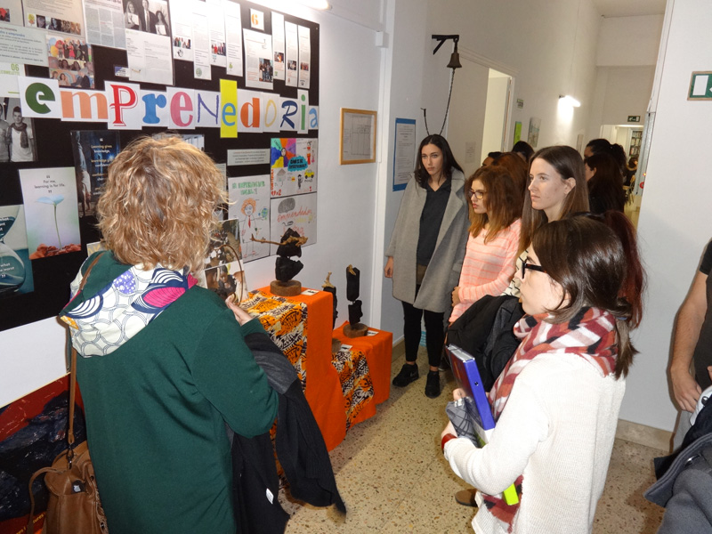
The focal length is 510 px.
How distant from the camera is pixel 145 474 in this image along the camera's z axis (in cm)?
114

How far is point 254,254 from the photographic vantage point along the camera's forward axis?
252 cm

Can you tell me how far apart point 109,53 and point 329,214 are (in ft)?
5.11

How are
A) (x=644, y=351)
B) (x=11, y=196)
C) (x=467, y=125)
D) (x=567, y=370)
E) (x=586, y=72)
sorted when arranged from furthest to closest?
(x=586, y=72) → (x=467, y=125) → (x=644, y=351) → (x=11, y=196) → (x=567, y=370)

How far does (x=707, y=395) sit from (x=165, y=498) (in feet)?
4.08

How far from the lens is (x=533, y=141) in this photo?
22.6 feet

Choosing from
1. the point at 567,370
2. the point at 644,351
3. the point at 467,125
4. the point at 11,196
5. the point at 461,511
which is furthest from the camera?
the point at 467,125

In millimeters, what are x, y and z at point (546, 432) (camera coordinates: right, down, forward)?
(402, 350, 1079)

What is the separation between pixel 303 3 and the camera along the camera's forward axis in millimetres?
2506

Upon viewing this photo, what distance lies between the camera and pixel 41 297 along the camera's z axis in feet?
5.37

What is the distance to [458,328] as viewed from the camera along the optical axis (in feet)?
6.18

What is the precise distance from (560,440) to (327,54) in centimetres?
239

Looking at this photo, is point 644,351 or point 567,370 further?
point 644,351

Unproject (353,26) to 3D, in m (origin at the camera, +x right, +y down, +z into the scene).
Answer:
(-0.01, -1.42, 3.00)

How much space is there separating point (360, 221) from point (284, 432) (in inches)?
88.8

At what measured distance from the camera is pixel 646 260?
2697 mm

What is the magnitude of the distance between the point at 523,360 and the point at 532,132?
6237 mm

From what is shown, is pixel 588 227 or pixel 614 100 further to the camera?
pixel 614 100

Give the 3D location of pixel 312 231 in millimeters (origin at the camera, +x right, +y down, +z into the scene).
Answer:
(-247, -201, 2912)

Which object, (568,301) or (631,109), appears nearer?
(568,301)

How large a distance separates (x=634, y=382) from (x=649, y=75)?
27.6 feet

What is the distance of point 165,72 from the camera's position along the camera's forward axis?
6.31 feet

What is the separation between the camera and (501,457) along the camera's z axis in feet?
3.48
